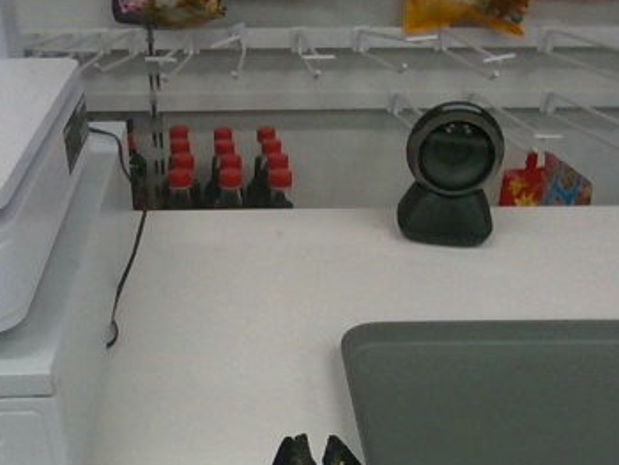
The distance between the lens and point (59, 98) is 47 cm.
The distance between the lens and point (404, 315) is 61 cm.
The distance between the lens and point (213, 52) is 114 cm.
The distance between the lens and point (305, 388) is 51 cm.
The distance between the lens and point (446, 11) is 113 cm.
The distance between the lens and point (45, 197) is 40 cm.
Seen from the camera, point (411, 382) lies at a depth of 52 cm.
